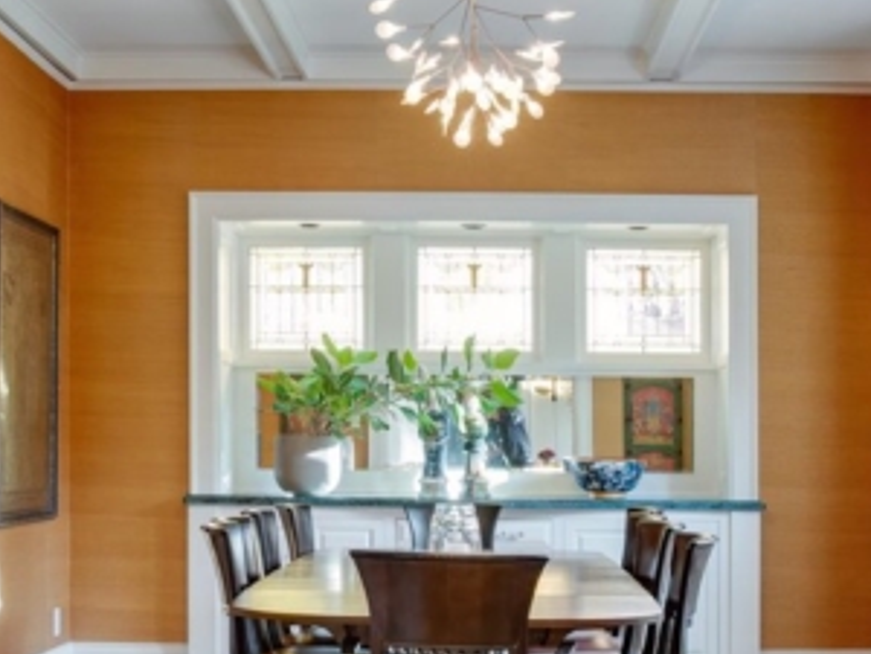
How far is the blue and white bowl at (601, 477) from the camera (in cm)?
560.2
